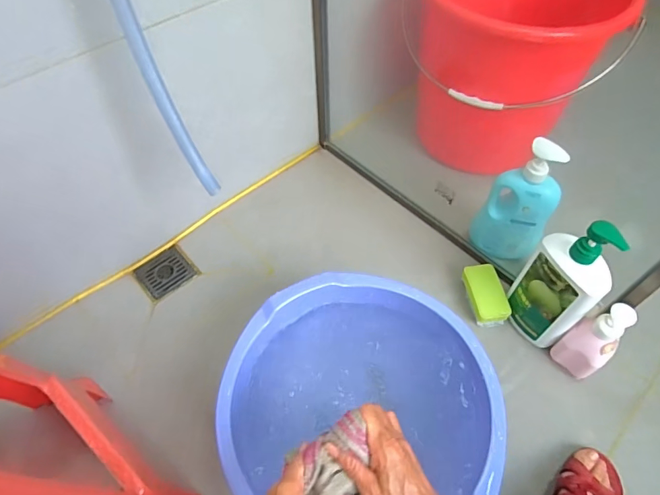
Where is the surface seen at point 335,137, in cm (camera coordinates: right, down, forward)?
(1.5, -25.7, 100.9)

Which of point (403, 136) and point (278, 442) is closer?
point (278, 442)

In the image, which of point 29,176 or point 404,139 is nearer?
point 29,176

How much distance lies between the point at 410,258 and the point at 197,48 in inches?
20.66

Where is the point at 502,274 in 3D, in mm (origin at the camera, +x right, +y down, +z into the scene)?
(313, 49, 771)

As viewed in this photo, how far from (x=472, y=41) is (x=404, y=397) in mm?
685

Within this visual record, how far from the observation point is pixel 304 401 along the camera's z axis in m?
0.564

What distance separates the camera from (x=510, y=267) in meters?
0.802

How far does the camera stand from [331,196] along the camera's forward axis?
0.913m

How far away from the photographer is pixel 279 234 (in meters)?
0.873

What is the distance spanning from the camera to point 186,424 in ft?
2.287

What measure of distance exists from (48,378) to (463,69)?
2.904ft

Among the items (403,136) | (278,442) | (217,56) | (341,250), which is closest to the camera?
(278,442)

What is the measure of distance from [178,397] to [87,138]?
1.392 ft

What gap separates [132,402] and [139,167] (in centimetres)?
38.1

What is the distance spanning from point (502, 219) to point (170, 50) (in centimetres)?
59.9

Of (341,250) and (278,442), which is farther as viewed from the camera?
(341,250)

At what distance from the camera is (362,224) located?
0.890 m

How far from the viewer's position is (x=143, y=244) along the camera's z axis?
82.6cm

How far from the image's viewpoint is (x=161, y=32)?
24.13 inches

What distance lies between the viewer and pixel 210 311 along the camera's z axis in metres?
0.794

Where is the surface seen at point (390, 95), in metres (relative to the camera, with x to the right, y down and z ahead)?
(0.138, -0.344, 0.973)

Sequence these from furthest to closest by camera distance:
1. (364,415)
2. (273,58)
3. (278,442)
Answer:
(273,58), (278,442), (364,415)
